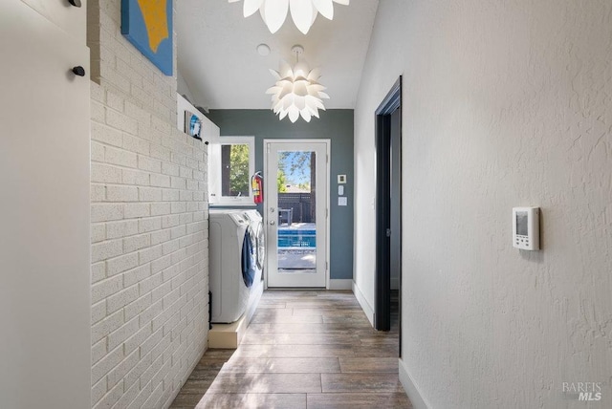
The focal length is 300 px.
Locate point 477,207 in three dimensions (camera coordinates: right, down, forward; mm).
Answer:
(624, 12, 1081)

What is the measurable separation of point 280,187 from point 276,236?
64 cm

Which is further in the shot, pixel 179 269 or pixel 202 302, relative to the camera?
pixel 202 302

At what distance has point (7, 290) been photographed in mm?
718

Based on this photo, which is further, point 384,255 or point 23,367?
point 384,255

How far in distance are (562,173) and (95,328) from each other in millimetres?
1575

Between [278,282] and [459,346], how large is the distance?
116 inches

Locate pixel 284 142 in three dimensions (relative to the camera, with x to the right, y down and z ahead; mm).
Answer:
(-283, -810, 3906)

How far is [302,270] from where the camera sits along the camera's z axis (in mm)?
3980

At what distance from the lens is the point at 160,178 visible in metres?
1.62

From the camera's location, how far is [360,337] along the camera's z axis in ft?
8.42

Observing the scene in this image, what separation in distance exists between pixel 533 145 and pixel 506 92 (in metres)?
0.22

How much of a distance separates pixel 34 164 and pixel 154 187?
30.6 inches

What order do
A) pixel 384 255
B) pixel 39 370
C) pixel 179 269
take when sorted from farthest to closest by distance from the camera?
pixel 384 255 > pixel 179 269 > pixel 39 370

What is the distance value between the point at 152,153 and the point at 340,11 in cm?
217

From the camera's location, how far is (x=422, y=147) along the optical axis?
1614 mm

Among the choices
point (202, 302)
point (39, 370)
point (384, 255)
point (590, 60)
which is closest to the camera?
point (590, 60)

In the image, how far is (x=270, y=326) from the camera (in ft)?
9.14

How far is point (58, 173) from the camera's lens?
861 mm

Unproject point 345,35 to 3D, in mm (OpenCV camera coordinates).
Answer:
(387, -1647, 2902)

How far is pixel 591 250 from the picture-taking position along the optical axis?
66cm

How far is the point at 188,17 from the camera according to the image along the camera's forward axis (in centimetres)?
270

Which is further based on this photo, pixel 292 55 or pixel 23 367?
pixel 292 55
